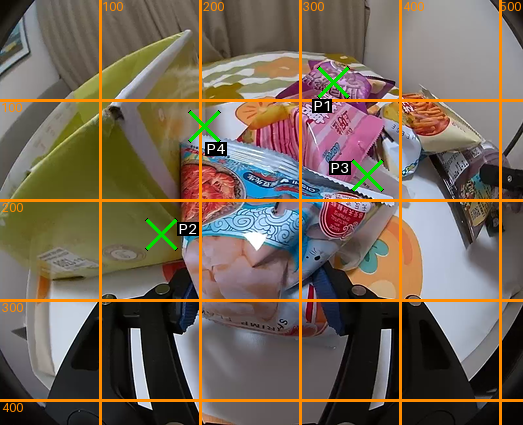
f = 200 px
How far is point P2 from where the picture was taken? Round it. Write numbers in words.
Eleven centimetres.
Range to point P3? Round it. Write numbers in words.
Fourteen centimetres.
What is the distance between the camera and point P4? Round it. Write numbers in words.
Twenty-three centimetres.
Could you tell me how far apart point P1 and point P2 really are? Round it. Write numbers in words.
Twenty-two centimetres.
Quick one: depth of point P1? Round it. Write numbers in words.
Eighteen centimetres.
